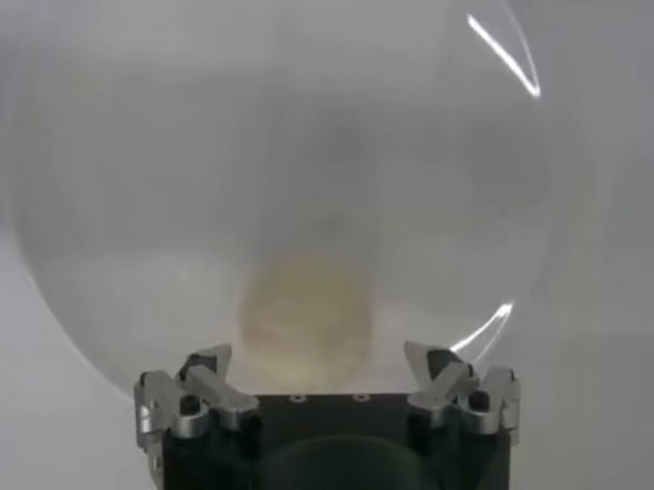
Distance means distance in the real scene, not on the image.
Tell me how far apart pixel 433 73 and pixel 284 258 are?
0.147 metres

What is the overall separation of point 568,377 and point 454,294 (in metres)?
0.115

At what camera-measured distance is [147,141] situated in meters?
0.238

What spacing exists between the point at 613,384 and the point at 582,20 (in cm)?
26.1

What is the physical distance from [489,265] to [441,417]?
171mm

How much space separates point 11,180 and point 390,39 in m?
0.228

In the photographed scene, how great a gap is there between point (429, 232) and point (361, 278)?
5.4 cm

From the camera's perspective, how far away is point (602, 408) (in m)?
0.341

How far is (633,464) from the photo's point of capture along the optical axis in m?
0.357

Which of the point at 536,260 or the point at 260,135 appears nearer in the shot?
the point at 260,135

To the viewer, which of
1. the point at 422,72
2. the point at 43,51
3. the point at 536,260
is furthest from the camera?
the point at 536,260

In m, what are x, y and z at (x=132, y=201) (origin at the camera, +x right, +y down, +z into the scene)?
(-0.108, -0.024, 0.239)

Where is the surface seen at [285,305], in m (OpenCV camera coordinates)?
(-0.026, 0.037, 0.267)

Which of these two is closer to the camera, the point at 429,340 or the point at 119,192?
the point at 119,192

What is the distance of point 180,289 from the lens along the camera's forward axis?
0.249 m

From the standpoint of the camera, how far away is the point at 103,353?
0.240 meters

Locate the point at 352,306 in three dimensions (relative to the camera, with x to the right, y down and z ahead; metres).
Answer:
(0.015, 0.039, 0.278)

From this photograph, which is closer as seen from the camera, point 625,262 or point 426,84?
point 426,84

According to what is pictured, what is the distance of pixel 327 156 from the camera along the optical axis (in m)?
0.266

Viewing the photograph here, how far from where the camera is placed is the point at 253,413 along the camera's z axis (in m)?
0.146

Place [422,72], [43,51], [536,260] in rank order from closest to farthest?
[43,51]
[422,72]
[536,260]

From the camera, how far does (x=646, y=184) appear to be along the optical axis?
1.090ft

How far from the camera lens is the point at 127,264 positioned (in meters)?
0.240
